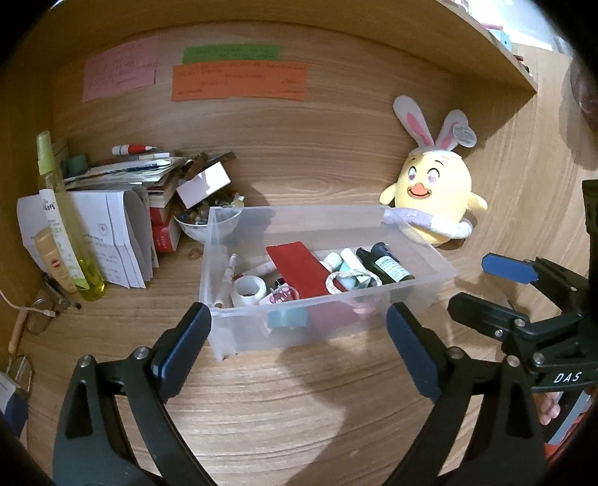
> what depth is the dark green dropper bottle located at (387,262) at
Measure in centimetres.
26.4
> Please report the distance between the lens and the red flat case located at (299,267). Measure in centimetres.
26.7
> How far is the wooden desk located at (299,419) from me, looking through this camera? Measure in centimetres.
15.0
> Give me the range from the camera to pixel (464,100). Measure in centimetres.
30.7
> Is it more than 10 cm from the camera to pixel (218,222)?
yes
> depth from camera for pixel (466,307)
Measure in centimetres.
10.2
